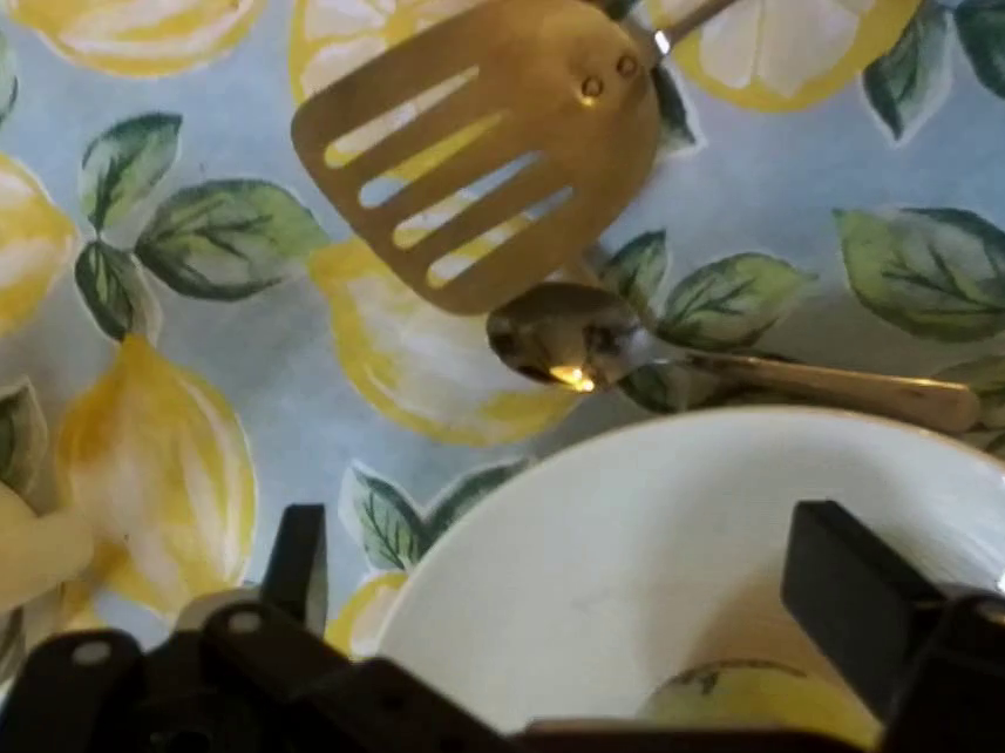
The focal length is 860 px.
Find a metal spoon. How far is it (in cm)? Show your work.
Position in the image: (582, 333)
Endpoints: (490, 315), (959, 432)
Size in the image = sqrt((959 - 490)**2 + (432 - 315)**2) = 483 px
Actual size ~ 12.8 cm
Depth = focal length * actual size / size in the image = 860 * 12.8 / 483 = 22.8 cm
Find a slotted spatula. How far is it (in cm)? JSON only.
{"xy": [488, 154], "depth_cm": 21.6}
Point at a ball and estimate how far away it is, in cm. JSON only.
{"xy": [765, 693], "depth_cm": 20.4}
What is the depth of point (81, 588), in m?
0.277
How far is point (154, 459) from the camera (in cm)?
26.5
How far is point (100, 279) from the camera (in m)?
0.259
